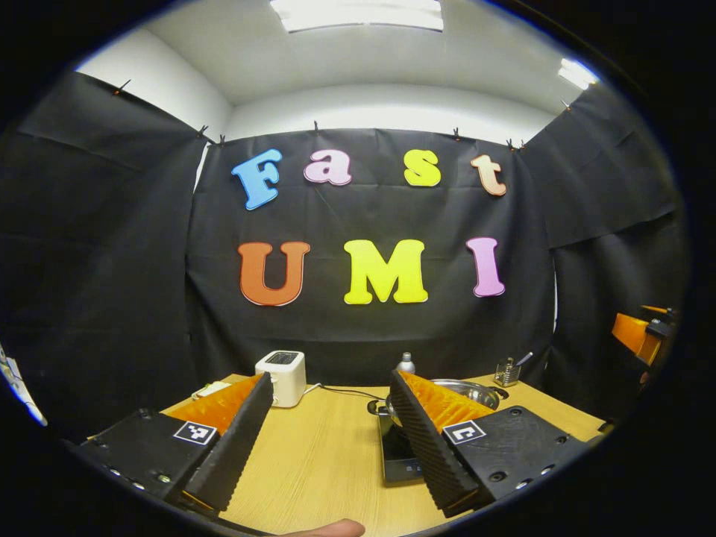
How far into the scene is the utensil holder seen at x=507, y=370, counting from the camera? Use centimeters. Leave out the unit.
63.0
How far into the scene is the white toaster seen at x=280, y=377, counting from the camera? Use centimeters. Leave out the unit.
57.4
How far into the scene is point x=475, y=206, counting from the camera? Use centimeters. Leave out the unit.
106.2
How far into the scene is the bottle seen at x=405, y=363, counting from the camera? Use centimeters. Leave out the unit.
65.6
How far into the scene is point x=364, y=177, counting from the camera? Use centimeters. Leave out the unit.
110.1
How far into the scene is point x=166, y=175, counting from the camera? Use centimeters. Leave out the unit.
77.1
